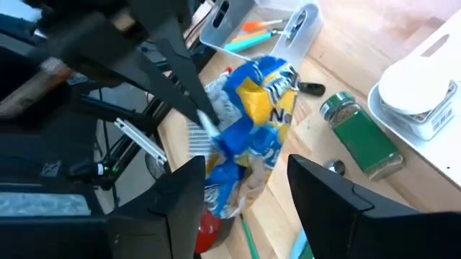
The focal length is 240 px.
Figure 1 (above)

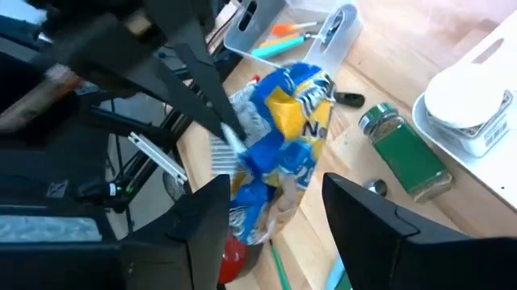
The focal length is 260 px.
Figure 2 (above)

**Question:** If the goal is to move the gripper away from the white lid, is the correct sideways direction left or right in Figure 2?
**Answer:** left

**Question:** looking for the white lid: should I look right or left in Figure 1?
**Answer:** right

